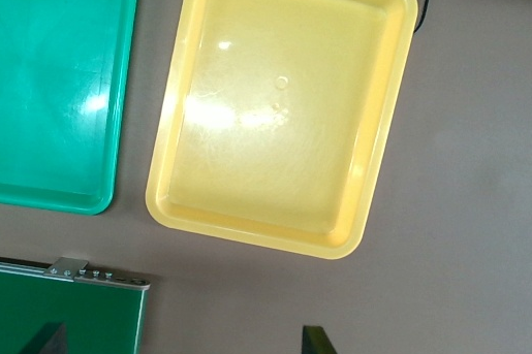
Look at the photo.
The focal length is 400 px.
> In this image, how far are the gripper's fingertips from the yellow tray at (290, 52)? Reply in plain English.
The yellow tray at (290, 52) is 40 cm away.
